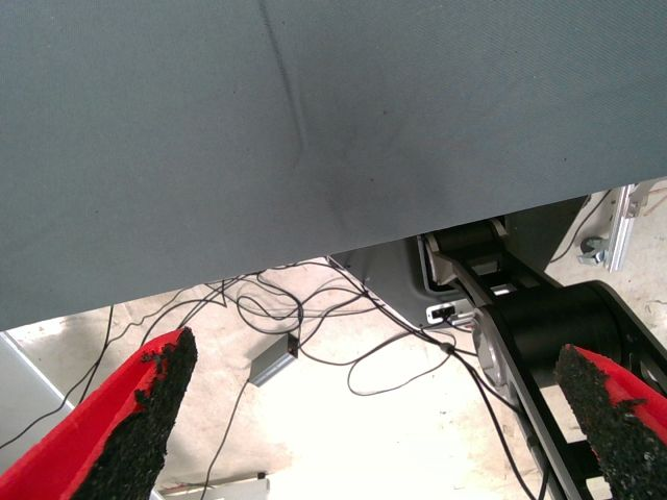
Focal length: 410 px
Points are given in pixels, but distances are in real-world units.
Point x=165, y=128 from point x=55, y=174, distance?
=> 6.7 centimeters.
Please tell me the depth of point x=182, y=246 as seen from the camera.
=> 24.3 centimeters.
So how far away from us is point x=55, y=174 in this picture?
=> 21.5 centimeters.
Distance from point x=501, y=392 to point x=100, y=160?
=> 50.6 centimeters.
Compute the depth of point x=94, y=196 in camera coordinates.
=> 22.3 centimeters.
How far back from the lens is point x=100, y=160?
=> 21.3 centimeters.
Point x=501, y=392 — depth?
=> 51.7 centimeters.
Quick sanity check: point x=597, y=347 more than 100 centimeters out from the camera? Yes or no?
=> No.
